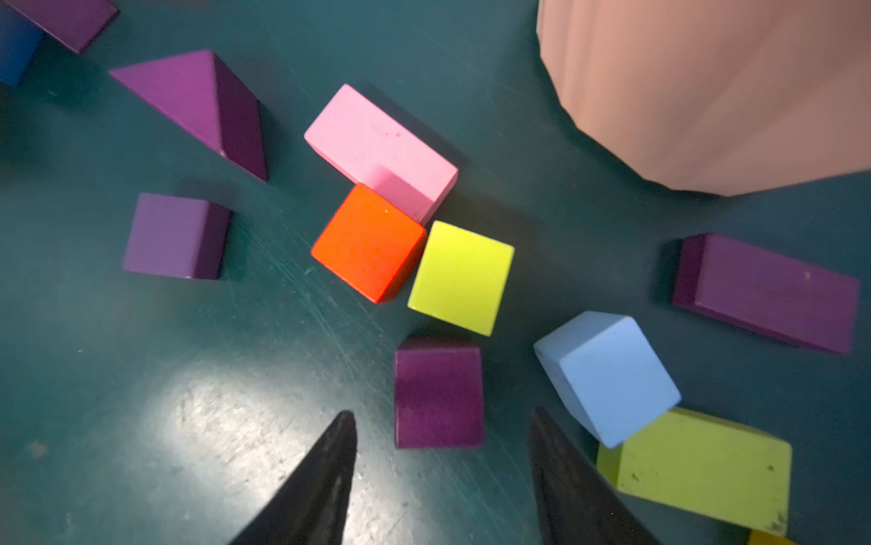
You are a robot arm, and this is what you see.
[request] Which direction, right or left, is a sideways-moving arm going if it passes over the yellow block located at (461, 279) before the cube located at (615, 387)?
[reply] right
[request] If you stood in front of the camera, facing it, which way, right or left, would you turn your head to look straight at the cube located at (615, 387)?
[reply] left
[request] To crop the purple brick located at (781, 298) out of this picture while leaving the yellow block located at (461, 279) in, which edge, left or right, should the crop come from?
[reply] right
